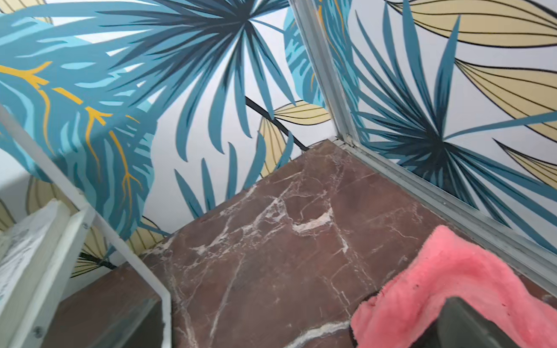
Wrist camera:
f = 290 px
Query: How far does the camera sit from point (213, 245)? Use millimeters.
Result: around 503 millimeters
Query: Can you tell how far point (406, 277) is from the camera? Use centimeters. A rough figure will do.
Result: around 24 centimeters
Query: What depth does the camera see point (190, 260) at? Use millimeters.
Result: around 501 millimeters
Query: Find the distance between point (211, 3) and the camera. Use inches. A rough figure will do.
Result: around 19 inches
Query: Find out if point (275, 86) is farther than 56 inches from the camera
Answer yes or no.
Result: no
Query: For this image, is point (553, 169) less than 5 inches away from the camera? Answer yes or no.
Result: no
